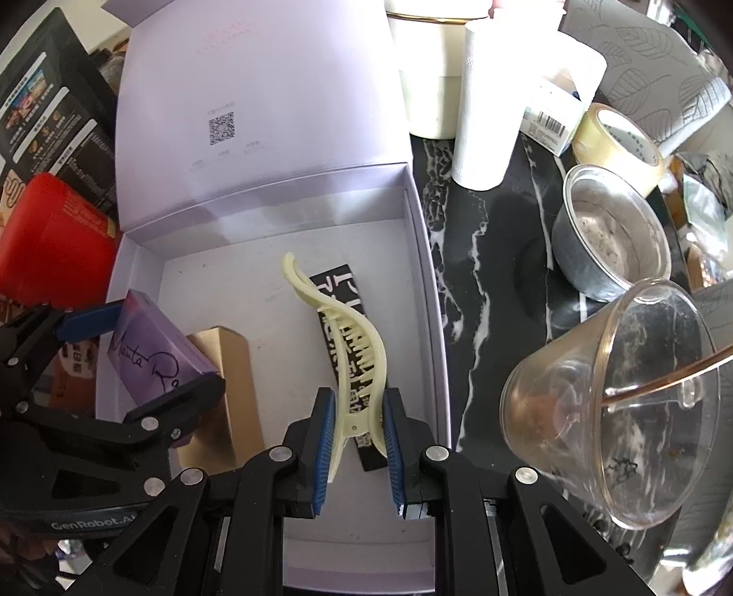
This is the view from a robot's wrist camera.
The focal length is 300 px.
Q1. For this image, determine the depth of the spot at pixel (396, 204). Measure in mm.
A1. about 188 mm

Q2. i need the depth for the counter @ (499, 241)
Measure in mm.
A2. about 196 mm

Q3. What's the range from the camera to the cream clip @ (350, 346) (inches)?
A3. about 4.9 in

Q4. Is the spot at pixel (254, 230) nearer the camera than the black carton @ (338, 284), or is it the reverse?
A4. the black carton @ (338, 284)

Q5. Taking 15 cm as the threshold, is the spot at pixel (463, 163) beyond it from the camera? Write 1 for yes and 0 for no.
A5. 1

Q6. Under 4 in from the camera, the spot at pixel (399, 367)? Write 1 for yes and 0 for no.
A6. 0

